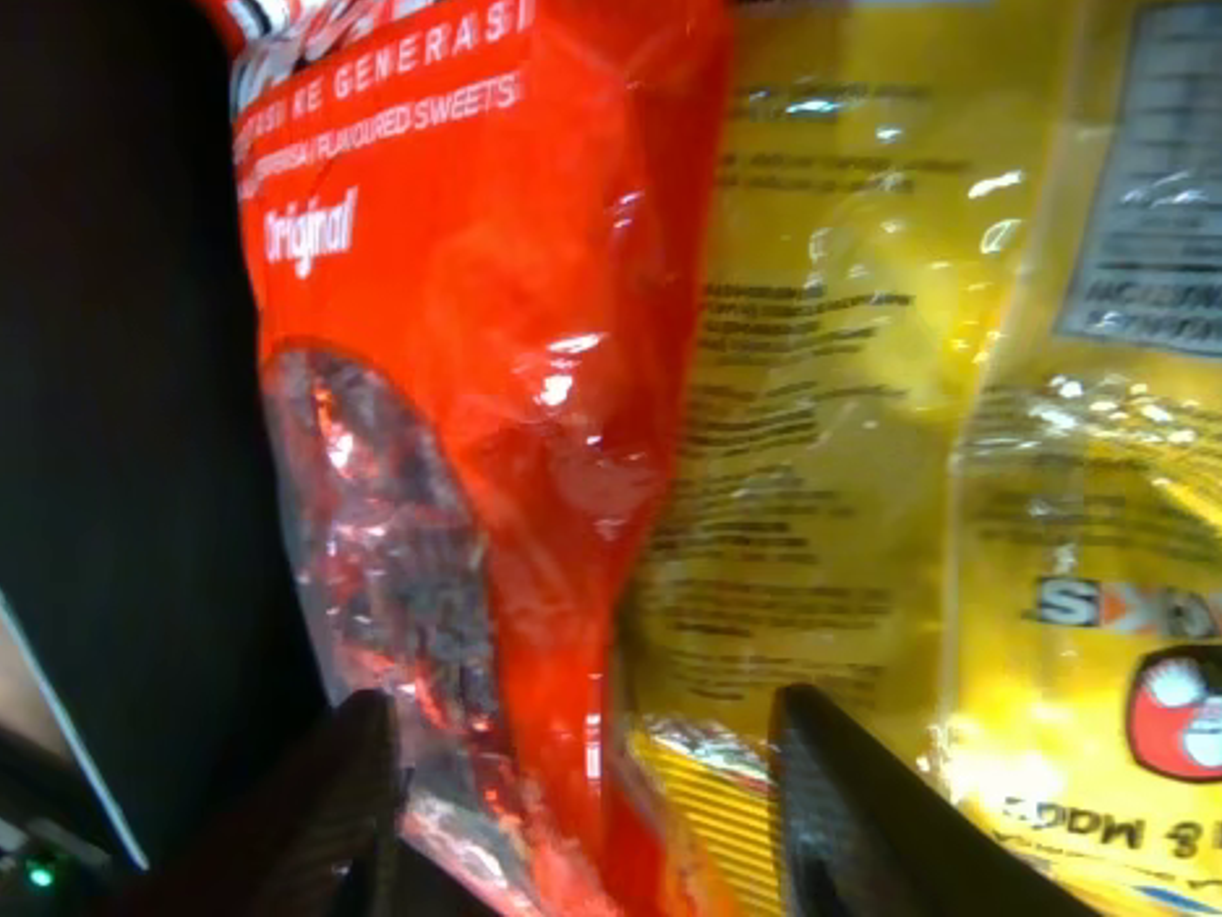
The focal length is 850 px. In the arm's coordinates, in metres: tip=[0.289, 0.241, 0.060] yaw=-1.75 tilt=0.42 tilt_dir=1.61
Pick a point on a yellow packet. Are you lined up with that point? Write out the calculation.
Yellow packet: at (1184, 724)
Going straight down, the gripper lands at: (635, 642)
Offset right in the image ≈ 0.061 m
Offset up in the image ≈ 0.005 m (measured in the arm's xy plane; from this camera angle, the point appears below the landing spot)
Image right, in the arm's axes = (cos(yaw), sin(yaw)) = (cos(-1.75), sin(-1.75)) = (-0.178, -0.984)
Image up, in the arm's axes = (-sin(yaw), cos(yaw)) = (0.984, -0.178)
Move = offset right × image right + offset up × image up = 0.061 × (-0.178, -0.984) + 0.005 × (0.984, -0.178) = (-0.006, -0.061) m
New position = tip + move = (0.289, 0.241) + (-0.006, -0.061) = (0.283, 0.180) m
Distance to move = √((-0.006)² + (-0.061)²) = 0.061 m
Lined up (within 0.02 m)? 0.061 ≥ 0.02, so no
